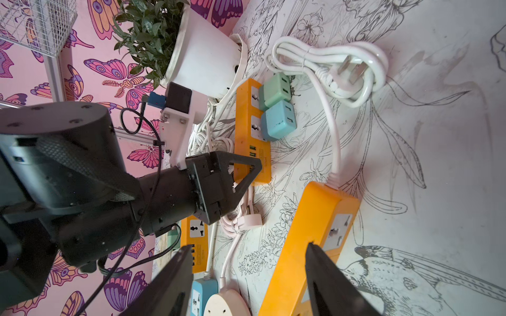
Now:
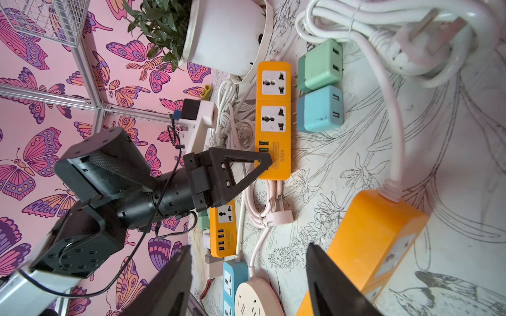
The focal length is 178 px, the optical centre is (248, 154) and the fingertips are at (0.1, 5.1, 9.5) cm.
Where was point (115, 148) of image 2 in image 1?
[90, 137]
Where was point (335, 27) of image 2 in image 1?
[294, 63]
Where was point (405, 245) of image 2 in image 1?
[344, 224]
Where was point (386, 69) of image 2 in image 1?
[326, 94]
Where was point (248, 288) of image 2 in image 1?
[218, 299]
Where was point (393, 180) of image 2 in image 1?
[334, 173]
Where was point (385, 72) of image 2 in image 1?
[325, 95]
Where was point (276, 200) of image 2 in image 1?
[247, 206]
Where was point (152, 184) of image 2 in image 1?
[135, 191]
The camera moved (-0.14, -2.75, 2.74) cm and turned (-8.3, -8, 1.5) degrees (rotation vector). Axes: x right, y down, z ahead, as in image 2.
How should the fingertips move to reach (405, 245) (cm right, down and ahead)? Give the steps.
Match in image 1: (344, 224)
Lens distortion: small
Corrected for the turn = (344, 224) rotated by (8.3, 8, -1.5) degrees = (375, 198)
Disparity in y = 198 - 245 = -47 px
Pixels from centre = 198 - 154 = 44 px
Depth = (focal length × move down - pixels from centre × move ahead) / disparity = (178 × (-2.75) - 44 × 2.74) / (-47) = (-489.5 - 120.56) / (-47) = -610.06 / (-47) = 13.0 cm
Right of the camera ≈ 11.5 cm
Down from the camera ≈ 6.2 cm
Offset = (right, down, depth) - fingertips = (11.5, 6.2, 13.0) - (0.1, 5.1, 9.5) = (11.4, 1.1, 3.5) cm
Between the fingers? no
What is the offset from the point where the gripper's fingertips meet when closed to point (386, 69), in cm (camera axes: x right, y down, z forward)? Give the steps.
Match in image 1: (326, 94)
Lens distortion: small
Corrected for the turn = (326, 94) rotated by (8.3, 8, -1.5) degrees = (362, 55)
Disparity in x = 362 - 386 = -24 px
Pixels from centre = 362 - 248 = 114 px
Depth = (focal length × move right - pixels from centre × move ahead) / disparity = (178 × (-0.14) - 114 × 2.74) / (-24) = (-24.92 - 312.36) / (-24) = -337.28 / (-24) = 14.1 cm
Right of the camera ≈ 11.0 cm
Down from the camera ≈ -6.2 cm
Offset = (right, down, depth) - fingertips = (11.0, -6.2, 14.1) - (0.1, 5.1, 9.5) = (10.9, -11.3, 4.6) cm
Between the fingers? no
